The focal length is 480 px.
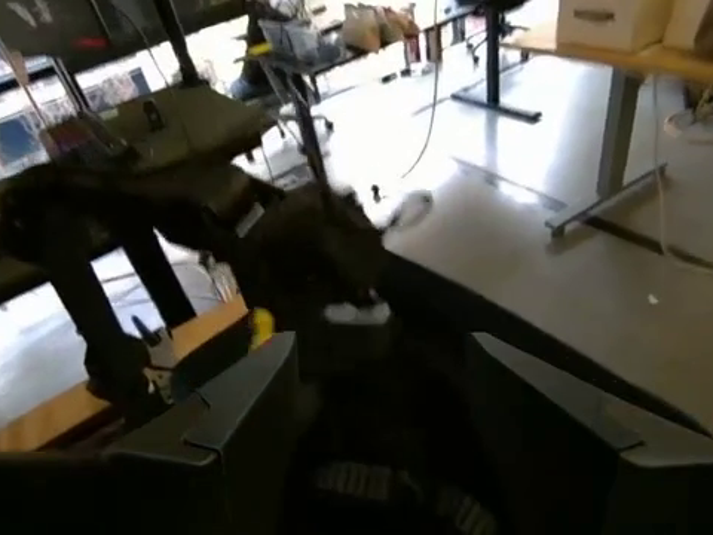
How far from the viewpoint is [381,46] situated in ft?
7.221

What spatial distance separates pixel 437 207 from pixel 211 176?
221.8cm

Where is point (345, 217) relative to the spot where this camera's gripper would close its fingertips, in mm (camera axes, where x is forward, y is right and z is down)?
(248, -15, -56)

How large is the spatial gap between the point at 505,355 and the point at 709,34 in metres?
1.684

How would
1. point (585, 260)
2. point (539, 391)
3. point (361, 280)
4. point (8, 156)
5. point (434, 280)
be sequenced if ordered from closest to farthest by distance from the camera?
point (539, 391) → point (361, 280) → point (434, 280) → point (585, 260) → point (8, 156)

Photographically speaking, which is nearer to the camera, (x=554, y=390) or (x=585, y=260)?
(x=554, y=390)

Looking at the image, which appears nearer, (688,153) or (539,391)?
(539,391)

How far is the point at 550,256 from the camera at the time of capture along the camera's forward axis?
207.7 cm

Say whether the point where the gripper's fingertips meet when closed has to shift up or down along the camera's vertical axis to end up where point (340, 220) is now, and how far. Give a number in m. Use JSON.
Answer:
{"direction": "up", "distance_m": 0.053}

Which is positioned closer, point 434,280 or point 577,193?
point 434,280

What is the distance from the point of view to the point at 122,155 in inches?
39.97

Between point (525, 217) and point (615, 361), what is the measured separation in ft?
2.923

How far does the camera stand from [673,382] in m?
1.525

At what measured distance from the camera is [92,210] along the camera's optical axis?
1.384 feet

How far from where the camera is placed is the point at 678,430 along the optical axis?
0.214 feet

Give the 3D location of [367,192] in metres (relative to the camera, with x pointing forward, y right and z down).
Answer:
(2.746, 0.061, -0.426)

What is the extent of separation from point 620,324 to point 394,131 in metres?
2.030

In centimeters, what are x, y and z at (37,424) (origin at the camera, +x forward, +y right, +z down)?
(79.2, -54.3, 26.7)

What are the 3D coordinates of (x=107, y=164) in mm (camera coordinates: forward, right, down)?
(997, -527, -219)

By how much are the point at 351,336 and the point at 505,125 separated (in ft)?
9.808

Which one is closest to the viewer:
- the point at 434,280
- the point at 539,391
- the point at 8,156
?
the point at 539,391

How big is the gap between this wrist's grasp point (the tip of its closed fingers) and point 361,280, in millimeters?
258

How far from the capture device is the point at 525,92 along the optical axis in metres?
3.339

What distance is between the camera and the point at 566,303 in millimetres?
1854

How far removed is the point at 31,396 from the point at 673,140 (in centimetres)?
335.4

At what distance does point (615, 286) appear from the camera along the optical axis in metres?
1.881

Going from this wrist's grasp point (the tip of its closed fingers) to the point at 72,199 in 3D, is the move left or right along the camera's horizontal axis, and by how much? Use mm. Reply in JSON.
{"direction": "left", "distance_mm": 267}
